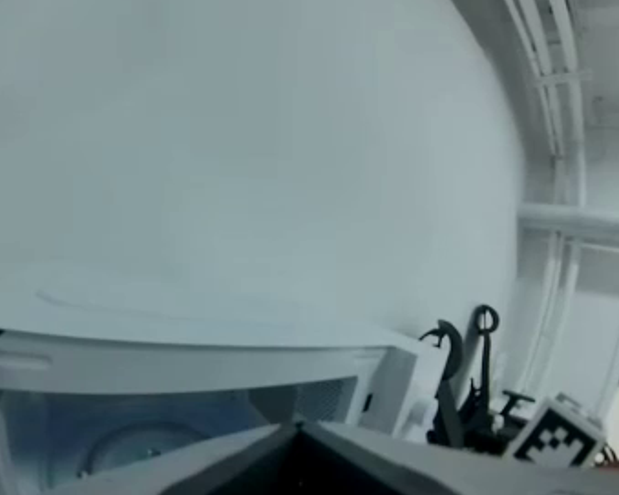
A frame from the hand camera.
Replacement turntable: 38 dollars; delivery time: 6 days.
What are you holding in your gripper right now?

Nothing that can be seen.

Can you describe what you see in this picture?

A white microwave with its interior in view sits in front of a plain pale wall, with some black objects and a black-and-white patterned marker to the right and white pipes beyond, while dark gripper parts show at the bottom.

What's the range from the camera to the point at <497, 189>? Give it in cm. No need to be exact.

About 169 cm.

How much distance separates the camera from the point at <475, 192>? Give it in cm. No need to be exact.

About 138 cm.

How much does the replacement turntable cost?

38 dollars

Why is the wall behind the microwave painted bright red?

It isn't red; the wall is pale grey-white.

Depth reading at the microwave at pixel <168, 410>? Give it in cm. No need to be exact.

About 33 cm.

